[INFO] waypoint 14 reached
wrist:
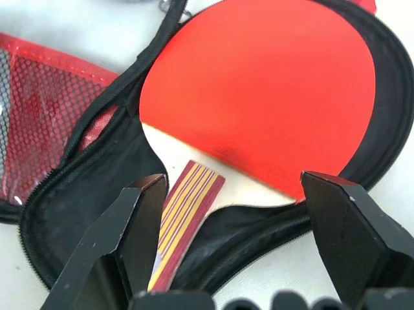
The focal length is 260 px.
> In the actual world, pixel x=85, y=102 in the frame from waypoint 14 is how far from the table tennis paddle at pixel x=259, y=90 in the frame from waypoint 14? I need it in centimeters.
12.4 cm
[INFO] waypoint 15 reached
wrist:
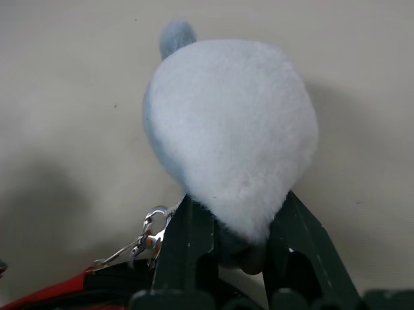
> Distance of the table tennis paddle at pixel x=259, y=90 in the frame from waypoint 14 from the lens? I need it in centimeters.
The depth is 16.9 cm.
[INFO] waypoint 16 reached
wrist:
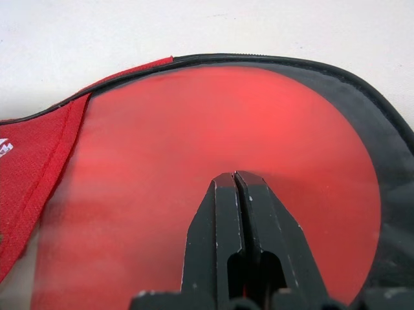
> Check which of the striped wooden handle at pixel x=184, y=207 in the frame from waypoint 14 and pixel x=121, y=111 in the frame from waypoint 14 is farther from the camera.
Pixel x=121, y=111 in the frame from waypoint 14 is further.
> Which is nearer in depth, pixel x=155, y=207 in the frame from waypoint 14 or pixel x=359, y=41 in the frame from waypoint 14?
Pixel x=155, y=207 in the frame from waypoint 14 is in front.
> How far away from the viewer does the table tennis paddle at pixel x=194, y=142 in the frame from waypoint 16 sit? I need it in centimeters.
The table tennis paddle at pixel x=194, y=142 in the frame from waypoint 16 sits about 12.1 cm away.
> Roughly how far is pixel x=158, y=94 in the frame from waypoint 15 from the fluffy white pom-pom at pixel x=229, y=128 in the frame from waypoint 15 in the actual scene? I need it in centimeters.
Straight line: 2.4 cm.
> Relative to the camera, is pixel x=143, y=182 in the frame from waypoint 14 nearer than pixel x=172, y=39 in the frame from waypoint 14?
yes
